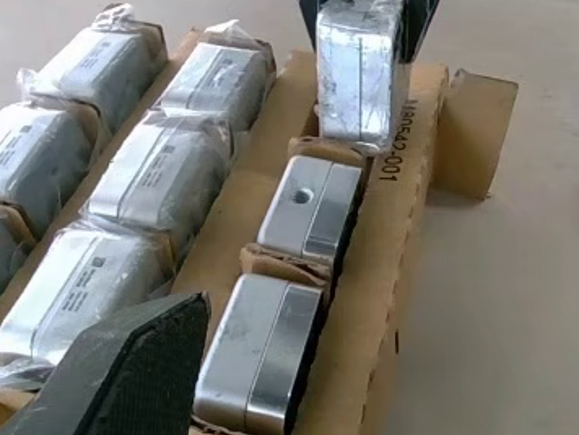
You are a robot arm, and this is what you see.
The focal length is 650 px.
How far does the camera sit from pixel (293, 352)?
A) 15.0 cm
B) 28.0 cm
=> A
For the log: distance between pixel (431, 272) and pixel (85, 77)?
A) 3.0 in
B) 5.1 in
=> B
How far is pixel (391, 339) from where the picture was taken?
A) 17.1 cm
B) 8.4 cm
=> A
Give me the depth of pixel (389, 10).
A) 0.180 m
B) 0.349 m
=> A
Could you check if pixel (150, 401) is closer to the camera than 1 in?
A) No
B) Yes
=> A
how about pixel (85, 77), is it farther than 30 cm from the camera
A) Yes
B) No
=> B
